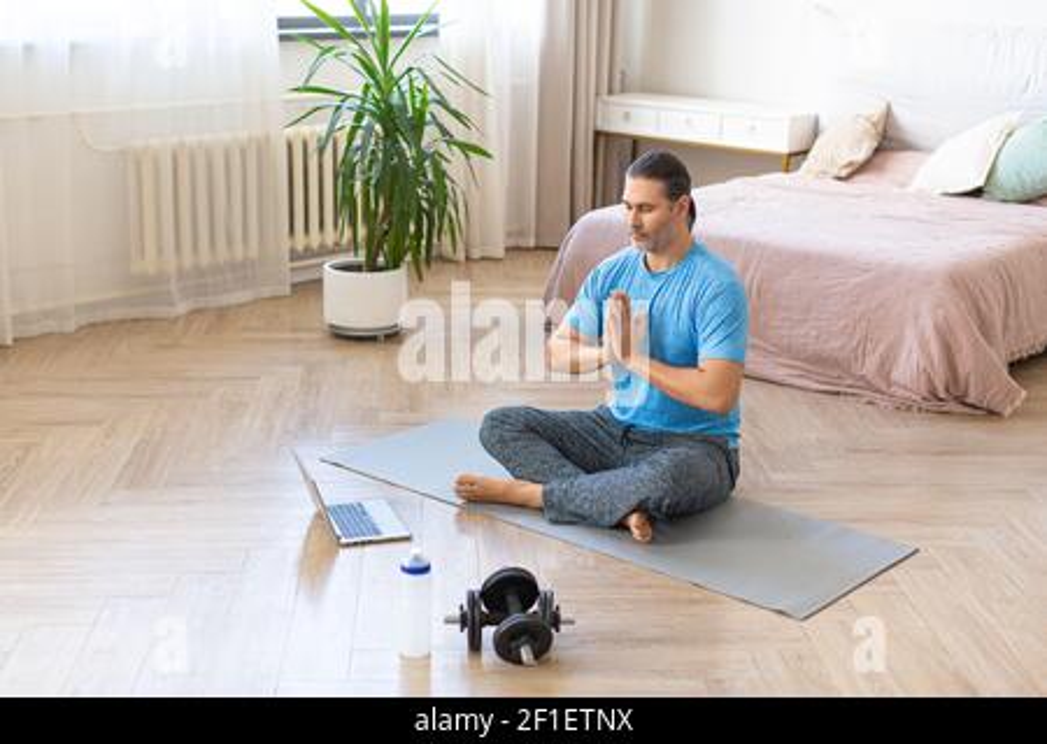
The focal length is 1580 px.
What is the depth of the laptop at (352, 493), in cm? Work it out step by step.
Edge pixels: (296, 451), (411, 538)
Actual size ~ 32.4 cm
Size in pixels = sqrt((411 - 296)**2 + (538 - 451)**2) = 144 px
Distance from the camera = focal length * actual size / size in pixels = 1580 * 32.4 / 144 = 355.5 cm
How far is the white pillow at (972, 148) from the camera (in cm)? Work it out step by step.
Edge pixels: (909, 187), (1021, 114)
Actual size ~ 46.2 cm
Size in pixels = sqrt((1021 - 909)**2 + (187 - 114)**2) = 134 px
Distance from the camera = focal length * actual size / size in pixels = 1580 * 46.2 / 134 = 544.7 cm
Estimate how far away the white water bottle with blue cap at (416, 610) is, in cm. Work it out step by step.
Edge pixels: (415, 547), (414, 659)
Actual size ~ 20.3 cm
Size in pixels = sqrt((415 - 414)**2 + (659 - 547)**2) = 112 px
Distance from the camera = focal length * actual size / size in pixels = 1580 * 20.3 / 112 = 286.4 cm
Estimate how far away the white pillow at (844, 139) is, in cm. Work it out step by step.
Edge pixels: (875, 99), (823, 177)
Actual size ~ 34.5 cm
Size in pixels = sqrt((875 - 823)**2 + (177 - 99)**2) = 94 px
Distance from the camera = focal length * actual size / size in pixels = 1580 * 34.5 / 94 = 579.9 cm
